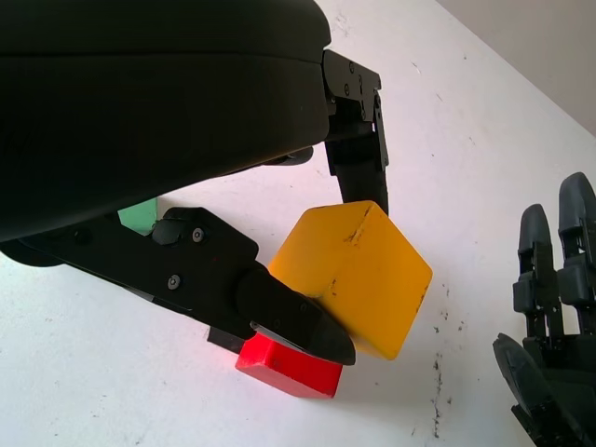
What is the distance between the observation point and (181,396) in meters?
0.216

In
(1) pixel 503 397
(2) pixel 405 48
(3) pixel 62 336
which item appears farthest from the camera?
(2) pixel 405 48

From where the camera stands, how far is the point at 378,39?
0.423m

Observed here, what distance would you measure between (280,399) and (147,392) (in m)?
0.083

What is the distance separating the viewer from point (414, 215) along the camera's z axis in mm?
354

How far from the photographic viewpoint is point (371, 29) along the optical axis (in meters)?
0.422

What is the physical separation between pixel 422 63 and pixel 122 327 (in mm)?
435

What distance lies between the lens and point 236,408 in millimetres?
225

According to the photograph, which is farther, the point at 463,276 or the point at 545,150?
the point at 545,150

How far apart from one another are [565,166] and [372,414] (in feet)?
1.551

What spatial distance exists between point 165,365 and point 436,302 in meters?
0.232

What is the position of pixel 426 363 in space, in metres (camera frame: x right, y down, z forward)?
(0.106, 0.117, 0.297)

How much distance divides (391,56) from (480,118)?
144 millimetres

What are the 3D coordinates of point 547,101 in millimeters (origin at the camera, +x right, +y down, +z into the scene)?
(385, -183, 559)

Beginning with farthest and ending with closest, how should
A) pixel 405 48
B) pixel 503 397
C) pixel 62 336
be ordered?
pixel 405 48
pixel 503 397
pixel 62 336

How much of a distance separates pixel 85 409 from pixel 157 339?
0.049 m

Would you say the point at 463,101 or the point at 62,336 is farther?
the point at 463,101

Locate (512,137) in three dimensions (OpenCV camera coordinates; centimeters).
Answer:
(28.7, -11.1, 48.4)

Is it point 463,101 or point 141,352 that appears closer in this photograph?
point 141,352

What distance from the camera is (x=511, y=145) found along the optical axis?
18.72 inches

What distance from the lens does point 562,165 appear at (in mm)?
515

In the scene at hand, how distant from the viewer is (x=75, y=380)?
0.197 metres

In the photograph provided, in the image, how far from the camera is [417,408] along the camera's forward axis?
0.914ft
